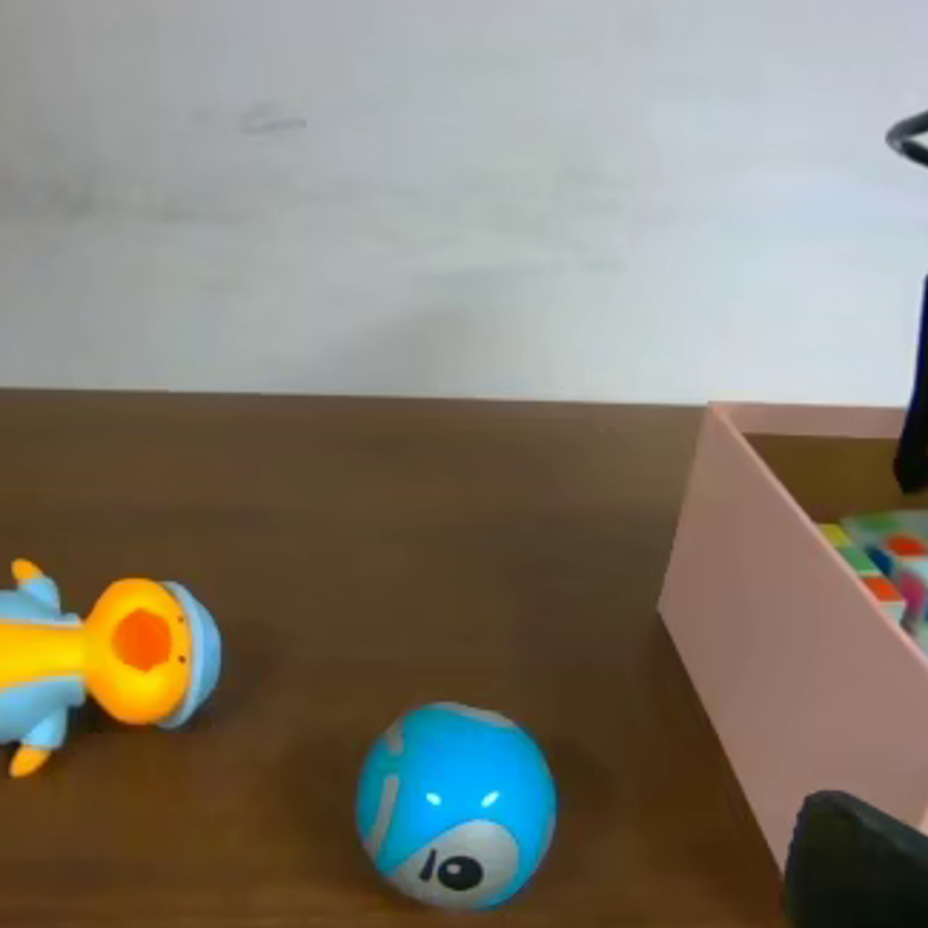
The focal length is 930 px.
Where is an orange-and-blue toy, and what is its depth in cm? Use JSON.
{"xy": [18, 657], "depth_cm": 31.2}
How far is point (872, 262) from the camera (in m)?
0.583
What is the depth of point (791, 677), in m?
0.300
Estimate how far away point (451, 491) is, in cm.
51.8
